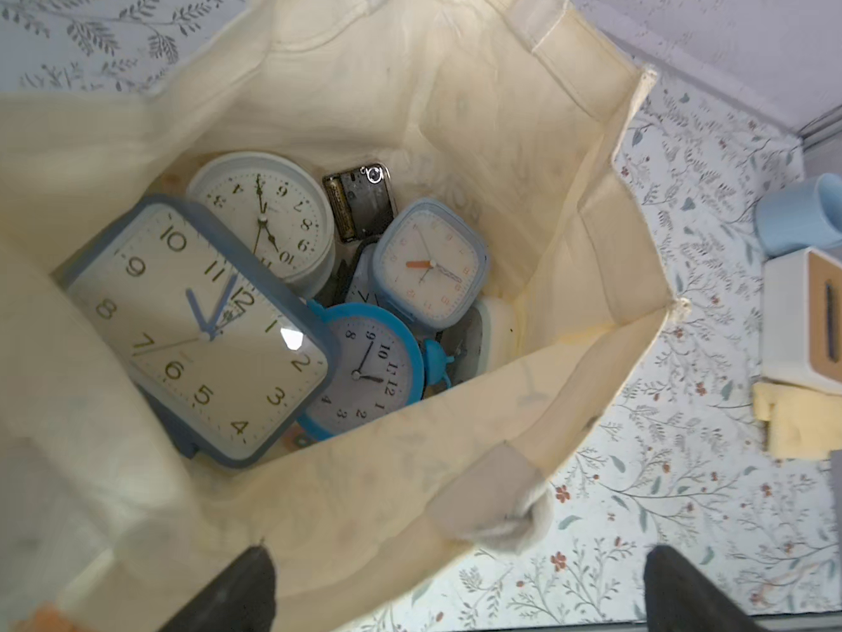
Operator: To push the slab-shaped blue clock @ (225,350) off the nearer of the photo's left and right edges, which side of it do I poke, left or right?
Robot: Right.
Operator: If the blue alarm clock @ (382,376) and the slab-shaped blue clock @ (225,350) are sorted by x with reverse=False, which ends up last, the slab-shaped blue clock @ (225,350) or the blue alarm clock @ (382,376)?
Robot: The blue alarm clock.
